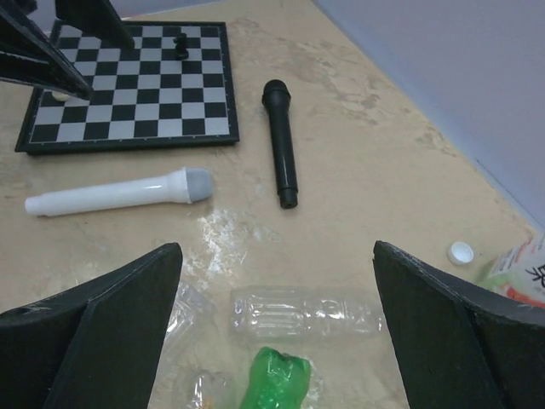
If the arms must not cross, with one working from the image's left and the other from its right, which object goes to the right arm, the white microphone or the white cap located at (x=461, y=251)?
Answer: the white cap
If this photo were flipped horizontally, which side of the white microphone would the white cap located at (x=461, y=251) appear on, right or left?
Answer: left
With y pointing up, when moving the mouse from the white microphone to the bottle located at (x=267, y=313), is the vertical offset positive or negative?
Answer: negative
Turn the image a quarter turn counterclockwise. Which of the white cap located at (x=461, y=251) or the white microphone would then be further right?
Answer: the white cap
